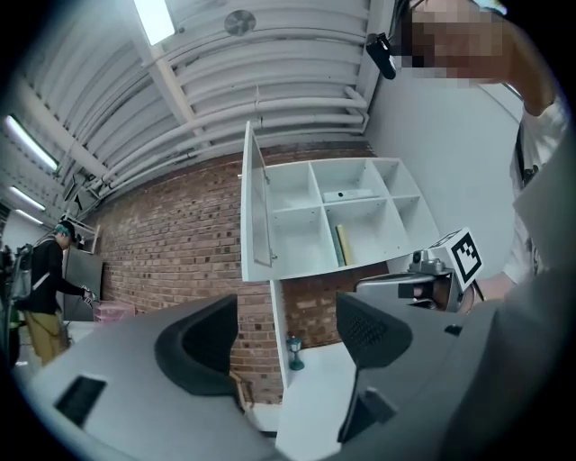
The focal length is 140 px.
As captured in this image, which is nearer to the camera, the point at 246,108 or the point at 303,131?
the point at 246,108

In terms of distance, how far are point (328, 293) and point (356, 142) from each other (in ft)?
5.730

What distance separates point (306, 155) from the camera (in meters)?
1.375

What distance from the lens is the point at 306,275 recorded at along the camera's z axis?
0.581 metres

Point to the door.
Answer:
(256,212)

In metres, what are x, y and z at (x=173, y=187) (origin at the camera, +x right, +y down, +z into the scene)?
(-1.424, -0.497, 1.360)

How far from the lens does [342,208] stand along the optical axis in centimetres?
77.0

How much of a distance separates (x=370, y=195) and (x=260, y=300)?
3.262 ft

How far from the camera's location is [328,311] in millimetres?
813

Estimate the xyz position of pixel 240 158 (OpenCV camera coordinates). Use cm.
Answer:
(-53.3, -79.1, 139.8)

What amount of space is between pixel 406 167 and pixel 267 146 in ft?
4.855

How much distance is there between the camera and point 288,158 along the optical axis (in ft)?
4.489

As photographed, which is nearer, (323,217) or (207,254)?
(323,217)

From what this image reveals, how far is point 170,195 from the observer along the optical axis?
131.8 cm

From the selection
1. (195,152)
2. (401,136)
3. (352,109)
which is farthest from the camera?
(195,152)

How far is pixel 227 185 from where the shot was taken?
125.6 centimetres

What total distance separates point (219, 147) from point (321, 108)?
1.188 metres

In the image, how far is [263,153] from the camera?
142.3 cm
